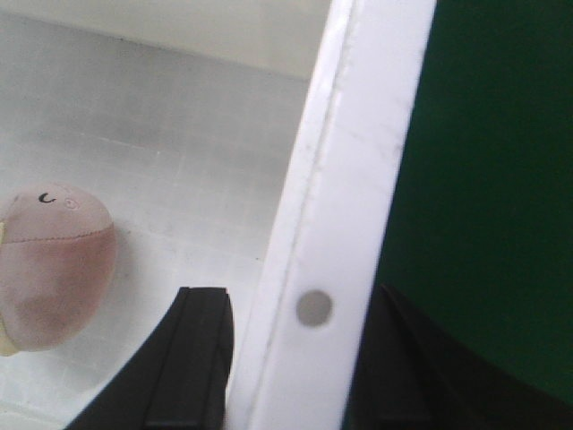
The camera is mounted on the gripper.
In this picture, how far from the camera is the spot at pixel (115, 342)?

29.8 cm

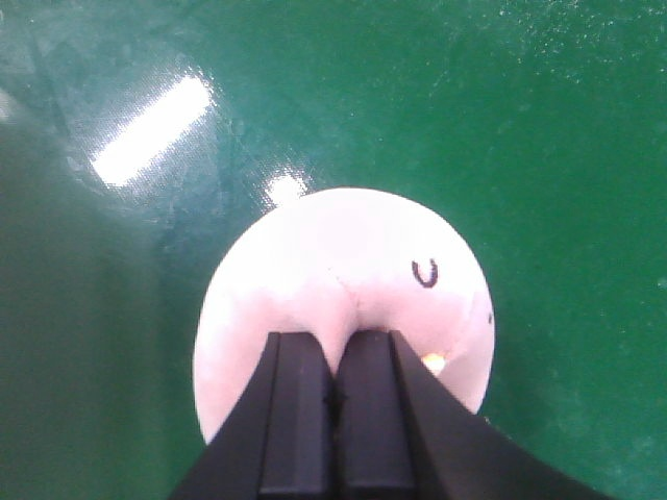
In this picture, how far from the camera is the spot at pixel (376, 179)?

20.8 cm

